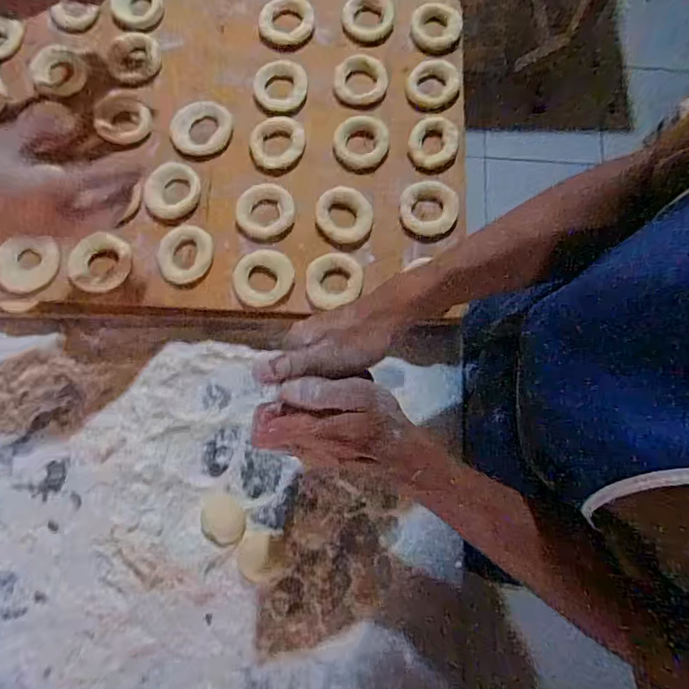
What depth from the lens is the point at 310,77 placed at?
57.8 cm

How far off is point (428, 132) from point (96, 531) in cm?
55.1

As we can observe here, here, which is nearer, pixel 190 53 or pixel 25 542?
pixel 25 542

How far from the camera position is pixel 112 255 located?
520mm

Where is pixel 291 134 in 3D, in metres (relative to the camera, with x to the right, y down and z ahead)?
(-0.059, -0.236, 0.557)

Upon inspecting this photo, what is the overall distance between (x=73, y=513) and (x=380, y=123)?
0.53 meters

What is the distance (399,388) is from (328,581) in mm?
207

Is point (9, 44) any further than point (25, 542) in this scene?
Yes

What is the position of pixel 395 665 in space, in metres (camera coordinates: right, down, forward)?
(0.048, 0.305, 0.472)

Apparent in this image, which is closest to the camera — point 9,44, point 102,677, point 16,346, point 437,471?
point 437,471

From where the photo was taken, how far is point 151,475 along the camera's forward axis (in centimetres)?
48.3

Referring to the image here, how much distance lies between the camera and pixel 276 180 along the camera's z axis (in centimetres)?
55.2

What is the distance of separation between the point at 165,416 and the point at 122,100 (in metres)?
0.36

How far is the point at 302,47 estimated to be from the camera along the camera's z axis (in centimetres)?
59.2

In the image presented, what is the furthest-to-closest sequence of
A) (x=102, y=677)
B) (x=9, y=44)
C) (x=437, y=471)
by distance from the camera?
(x=9, y=44), (x=102, y=677), (x=437, y=471)

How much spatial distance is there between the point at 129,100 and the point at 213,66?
106 millimetres

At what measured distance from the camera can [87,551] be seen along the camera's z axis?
0.49 m

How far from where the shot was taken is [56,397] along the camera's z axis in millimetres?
531

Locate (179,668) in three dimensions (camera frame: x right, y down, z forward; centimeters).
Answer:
(-15.7, 30.8, 47.0)

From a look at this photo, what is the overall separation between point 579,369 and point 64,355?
20.24 inches

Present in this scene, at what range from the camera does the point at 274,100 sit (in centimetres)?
56.6

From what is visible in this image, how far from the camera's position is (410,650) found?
18.67 inches

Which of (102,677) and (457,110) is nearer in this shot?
(102,677)
